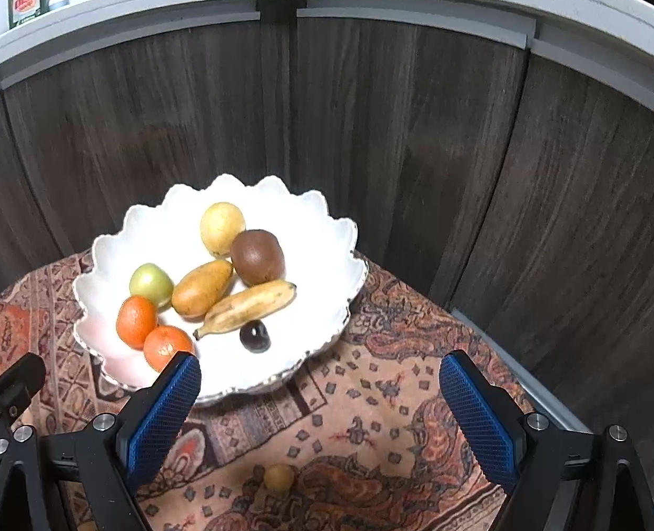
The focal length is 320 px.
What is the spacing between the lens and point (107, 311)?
0.865ft

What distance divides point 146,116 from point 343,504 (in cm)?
51.4

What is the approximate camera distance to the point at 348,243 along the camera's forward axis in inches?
12.45

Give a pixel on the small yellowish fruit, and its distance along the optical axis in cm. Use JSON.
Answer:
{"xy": [279, 478], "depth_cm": 19.2}

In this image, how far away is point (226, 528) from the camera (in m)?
0.171

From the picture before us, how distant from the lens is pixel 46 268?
34.3 centimetres

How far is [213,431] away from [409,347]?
19.2cm

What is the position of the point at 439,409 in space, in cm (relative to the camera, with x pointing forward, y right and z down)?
(24.9, 9.7, 12.4)

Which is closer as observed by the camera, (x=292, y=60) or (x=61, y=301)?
(x=61, y=301)

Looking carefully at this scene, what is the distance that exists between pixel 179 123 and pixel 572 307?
55.5cm

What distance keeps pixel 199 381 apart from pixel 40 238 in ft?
1.581

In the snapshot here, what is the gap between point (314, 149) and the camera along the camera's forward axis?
0.496 meters

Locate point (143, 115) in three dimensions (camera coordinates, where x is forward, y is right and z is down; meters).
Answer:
(0.378, -0.263, -0.216)

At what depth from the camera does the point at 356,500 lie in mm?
195

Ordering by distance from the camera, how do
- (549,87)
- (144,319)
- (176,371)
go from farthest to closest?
(144,319), (549,87), (176,371)

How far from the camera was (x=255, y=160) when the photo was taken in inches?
21.63

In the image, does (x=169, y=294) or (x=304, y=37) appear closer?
(x=169, y=294)

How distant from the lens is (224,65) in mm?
407
